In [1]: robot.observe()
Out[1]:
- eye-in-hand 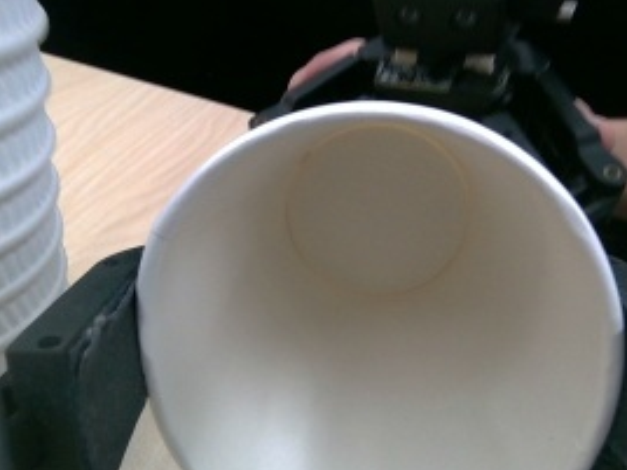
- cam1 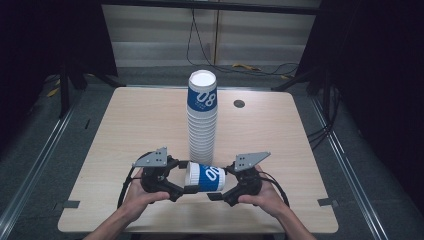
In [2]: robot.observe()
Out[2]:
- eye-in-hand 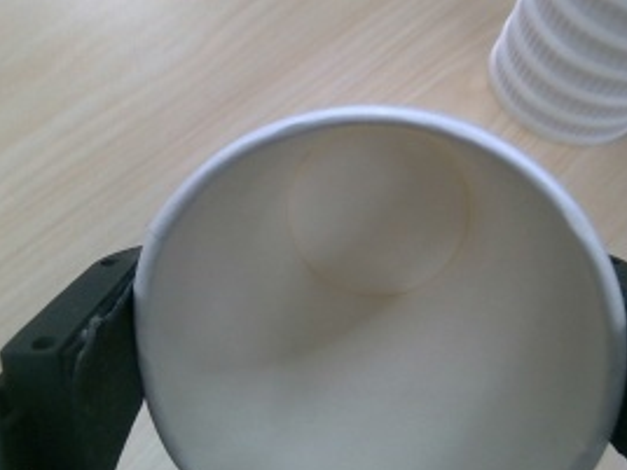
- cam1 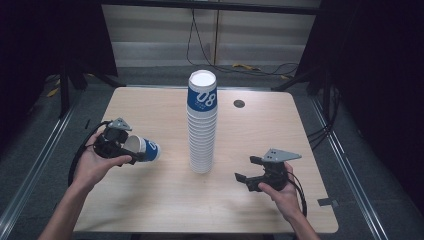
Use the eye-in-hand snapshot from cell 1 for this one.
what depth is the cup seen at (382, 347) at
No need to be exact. roughly 12 centimetres
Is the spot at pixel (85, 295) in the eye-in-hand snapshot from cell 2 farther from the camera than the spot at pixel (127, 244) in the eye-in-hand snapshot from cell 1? no
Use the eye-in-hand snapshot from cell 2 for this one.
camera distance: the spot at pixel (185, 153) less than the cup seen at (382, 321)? no
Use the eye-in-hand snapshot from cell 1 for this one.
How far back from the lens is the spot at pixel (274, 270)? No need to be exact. roughly 12 centimetres
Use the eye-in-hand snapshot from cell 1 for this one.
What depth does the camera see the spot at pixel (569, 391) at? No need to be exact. roughly 8 centimetres
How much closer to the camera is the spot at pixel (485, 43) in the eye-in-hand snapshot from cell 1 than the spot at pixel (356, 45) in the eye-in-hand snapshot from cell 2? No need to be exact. 9 centimetres
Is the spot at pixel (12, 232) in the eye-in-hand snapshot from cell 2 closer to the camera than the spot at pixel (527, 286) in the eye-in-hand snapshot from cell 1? no
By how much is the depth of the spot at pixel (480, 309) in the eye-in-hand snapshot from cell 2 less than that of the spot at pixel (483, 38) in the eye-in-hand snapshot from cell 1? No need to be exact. 7 centimetres
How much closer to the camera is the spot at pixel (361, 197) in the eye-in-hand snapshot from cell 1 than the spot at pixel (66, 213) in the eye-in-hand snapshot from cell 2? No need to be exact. 11 centimetres
